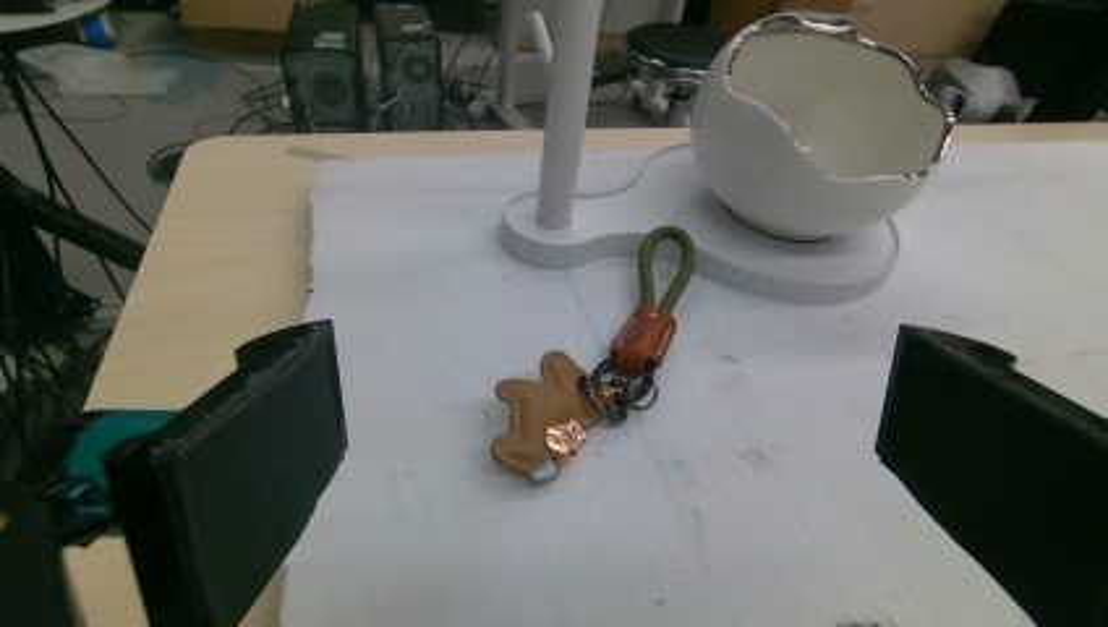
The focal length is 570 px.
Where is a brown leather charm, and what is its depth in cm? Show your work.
Location: (552, 411)
Edge pixels: (504, 382), (578, 448)
Apparent span = √((578 - 504)² + (448 - 382)²) = 99 px
Real span ≈ 3.8 cm
Distance = focal length × real span / apparent span = 570 × 3.8 / 99 = 21.9 cm
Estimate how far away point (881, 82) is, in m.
0.336
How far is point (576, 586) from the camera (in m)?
0.184
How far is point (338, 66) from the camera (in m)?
1.354
